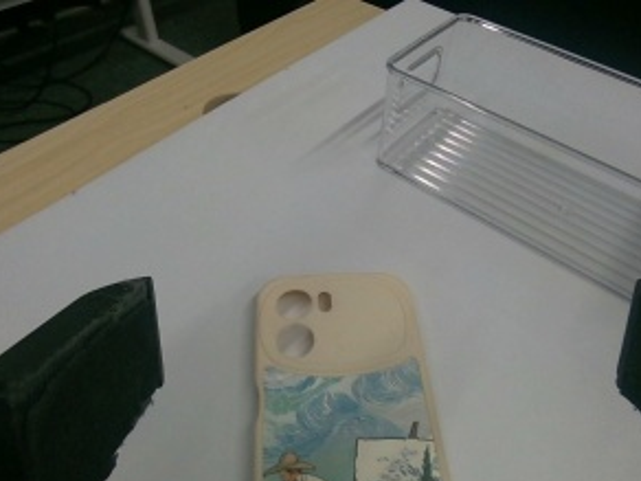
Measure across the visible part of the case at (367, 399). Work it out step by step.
Physical size ≈ 8.2 cm
Opposite edges: (257, 399), (433, 399)
Size in pixels = 433 − 257 = 176 px
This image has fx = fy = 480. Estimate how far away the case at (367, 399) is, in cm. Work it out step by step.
Distance = focal length × physical size ÷ size in pixels = 480 × 8.2 ÷ 176 = 22.4 cm
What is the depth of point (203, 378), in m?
0.231
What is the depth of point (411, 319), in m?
0.248
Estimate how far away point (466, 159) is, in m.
0.344
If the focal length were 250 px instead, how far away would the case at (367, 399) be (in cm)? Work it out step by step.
Distance = focal length × physical size ÷ size in pixels = 250 × 8.2 ÷ 176 = 11.6 cm
